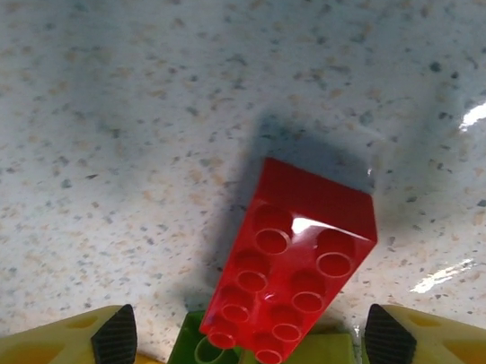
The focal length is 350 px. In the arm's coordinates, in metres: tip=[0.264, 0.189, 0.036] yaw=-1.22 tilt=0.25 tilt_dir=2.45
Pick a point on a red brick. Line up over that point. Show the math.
Red brick: pixel (294, 255)
Spot straight below the gripper: (257, 295)
Error right in the picture ~ 0.009 m
Error up in the picture ~ 0.017 m
Picture right, in the arm's axes = (cos(yaw), sin(yaw)) = (cos(-1.22), sin(-1.22)) = (0.344, -0.939)
Picture up, in the arm's axes = (-sin(yaw), cos(yaw)) = (0.939, 0.344)
Move = error right * picture right + error up * picture up = 0.009 * (0.344, -0.939) + 0.017 * (0.939, 0.344) = (0.019, -0.003) m
Target = tip + move = (0.264, 0.189) + (0.019, -0.003) = (0.283, 0.186) m
Length of the move = sqrt(0.019**2 + (-0.003)**2) = 0.019 m
Lined up already (within 0.02 m)? 0.019 < 0.02, so yes
